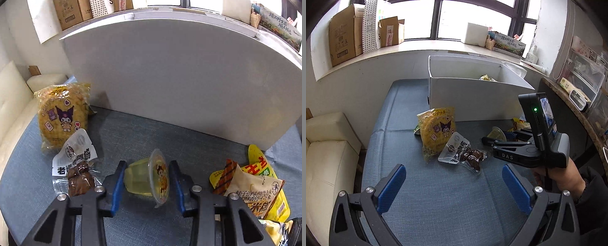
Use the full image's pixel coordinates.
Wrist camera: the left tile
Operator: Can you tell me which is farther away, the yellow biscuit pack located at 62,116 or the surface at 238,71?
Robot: The yellow biscuit pack located at 62,116 sits farther back.
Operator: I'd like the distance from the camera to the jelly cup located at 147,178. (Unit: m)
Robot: It's roughly 0.093m from the lens.
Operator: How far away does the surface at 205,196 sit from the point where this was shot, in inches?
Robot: 2.6in.
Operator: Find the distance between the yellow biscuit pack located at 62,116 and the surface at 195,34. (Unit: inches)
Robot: It's about 6.2in.
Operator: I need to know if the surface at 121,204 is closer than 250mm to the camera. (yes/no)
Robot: yes
